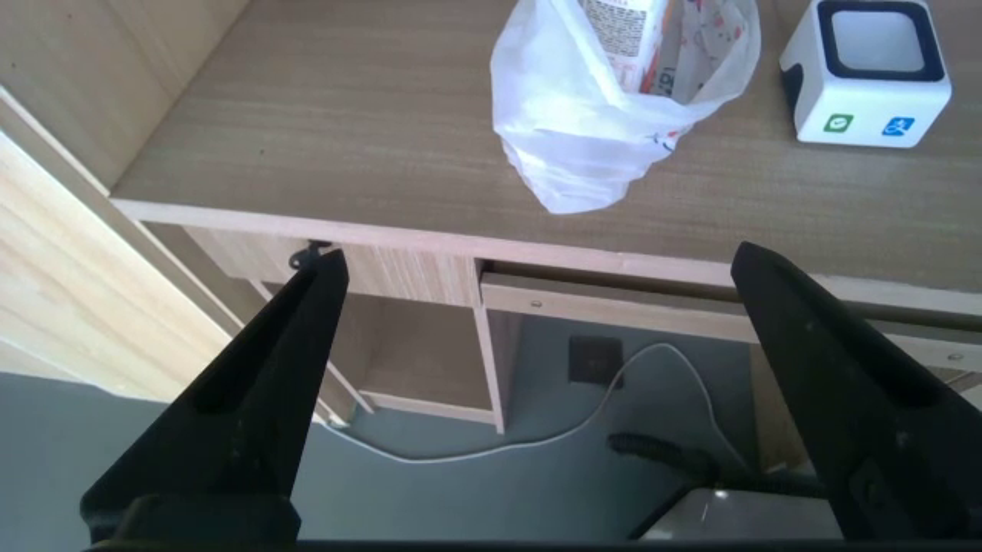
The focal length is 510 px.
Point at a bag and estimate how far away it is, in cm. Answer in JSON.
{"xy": [616, 92], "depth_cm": 30.1}
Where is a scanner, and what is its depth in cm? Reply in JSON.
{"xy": [860, 69], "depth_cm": 39.4}
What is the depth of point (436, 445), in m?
1.027
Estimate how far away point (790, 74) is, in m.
0.449
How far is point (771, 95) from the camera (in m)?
0.468
